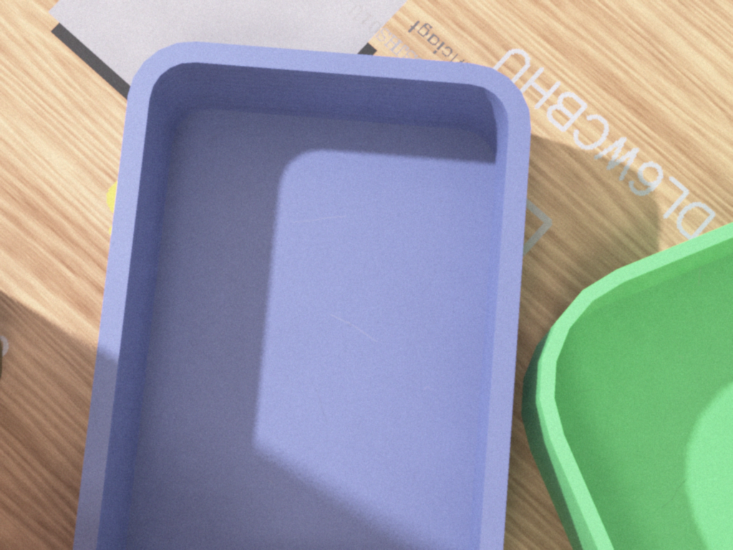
<question>how about the point at (62,53), is it farther than 0.7 m from the camera
Answer yes or no.</question>
<answer>no</answer>
<question>Given the point at (258,124) and the point at (101,526), return the one farther from the camera.</question>
<answer>the point at (258,124)</answer>
<question>How much is the distance from the point at (212,105) to the point at (445,437)?</question>
<answer>0.121 m</answer>
<question>distance from camera to the point at (212,105)?</question>
<answer>0.425 m</answer>
<question>At what distance from the camera does the point at (467,465) appear?</question>
<answer>0.409 m</answer>
